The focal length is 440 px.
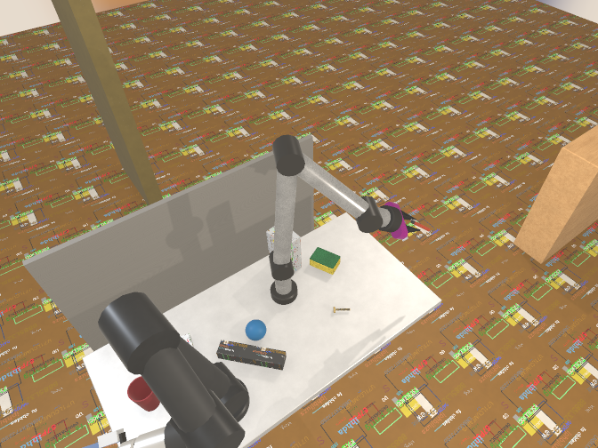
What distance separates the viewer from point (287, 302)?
4.725 ft

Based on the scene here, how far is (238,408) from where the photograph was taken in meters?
1.179

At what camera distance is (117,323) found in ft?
2.566

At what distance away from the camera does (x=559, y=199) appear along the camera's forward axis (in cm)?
207.2

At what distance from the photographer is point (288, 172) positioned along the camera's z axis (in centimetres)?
104.4

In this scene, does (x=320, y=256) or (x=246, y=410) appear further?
(x=320, y=256)

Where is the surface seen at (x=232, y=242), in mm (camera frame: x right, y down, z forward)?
(-266, 74, 1805)

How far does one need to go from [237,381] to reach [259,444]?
2.612 ft

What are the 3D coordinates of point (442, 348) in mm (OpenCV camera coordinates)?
(673, 582, 2043)

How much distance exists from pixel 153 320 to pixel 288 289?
678 mm

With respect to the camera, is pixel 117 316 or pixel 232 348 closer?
pixel 117 316

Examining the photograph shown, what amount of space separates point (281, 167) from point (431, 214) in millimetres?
1794

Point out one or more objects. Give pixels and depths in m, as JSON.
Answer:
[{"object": "cup", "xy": [141, 393], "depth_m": 1.237}, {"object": "box", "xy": [251, 355], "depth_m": 1.298}, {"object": "sponge", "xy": [325, 260], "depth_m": 1.515}, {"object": "ball", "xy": [255, 330], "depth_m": 1.326}]

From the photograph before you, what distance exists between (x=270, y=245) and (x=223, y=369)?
0.450 metres

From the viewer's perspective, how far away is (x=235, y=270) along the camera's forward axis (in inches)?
76.06

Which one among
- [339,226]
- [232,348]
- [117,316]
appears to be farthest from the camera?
[339,226]

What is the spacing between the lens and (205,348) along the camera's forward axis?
135.9 centimetres

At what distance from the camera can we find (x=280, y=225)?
1.196 meters
